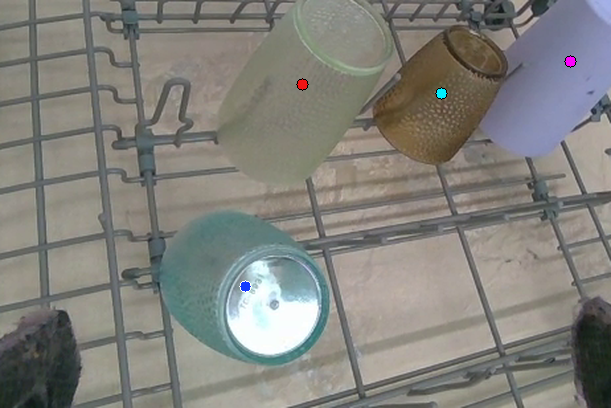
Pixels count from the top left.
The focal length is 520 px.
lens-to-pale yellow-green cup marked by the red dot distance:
27.1cm
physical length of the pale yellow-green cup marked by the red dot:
12.9cm
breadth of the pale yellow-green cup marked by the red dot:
6.7cm
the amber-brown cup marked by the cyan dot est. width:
6.5cm
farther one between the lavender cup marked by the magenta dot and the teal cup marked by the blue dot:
the lavender cup
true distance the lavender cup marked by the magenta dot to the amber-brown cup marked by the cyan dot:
9.3cm
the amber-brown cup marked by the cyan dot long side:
9.8cm
